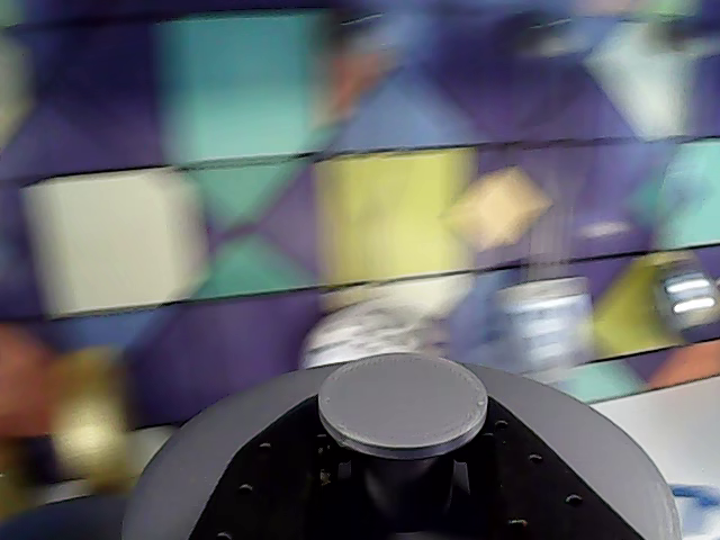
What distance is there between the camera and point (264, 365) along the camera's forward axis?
33.3 cm

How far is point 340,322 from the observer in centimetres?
33.5

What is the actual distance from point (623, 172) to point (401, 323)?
0.130m

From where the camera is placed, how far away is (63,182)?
0.276 meters

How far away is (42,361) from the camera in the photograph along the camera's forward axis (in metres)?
0.301

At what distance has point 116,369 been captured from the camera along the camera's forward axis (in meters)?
0.311

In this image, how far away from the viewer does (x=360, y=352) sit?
342mm

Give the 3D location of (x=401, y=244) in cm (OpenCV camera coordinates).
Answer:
(0.7, -0.9, 33.0)

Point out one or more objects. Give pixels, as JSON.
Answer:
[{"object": "lid", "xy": [403, 403]}]

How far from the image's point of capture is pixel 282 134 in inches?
11.60

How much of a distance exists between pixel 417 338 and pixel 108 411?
14.4 cm

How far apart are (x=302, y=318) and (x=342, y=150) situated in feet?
0.257

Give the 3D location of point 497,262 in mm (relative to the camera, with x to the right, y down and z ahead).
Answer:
(53, -1, 349)

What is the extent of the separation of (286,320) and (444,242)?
0.261ft

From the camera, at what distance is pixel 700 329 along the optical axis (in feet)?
1.329
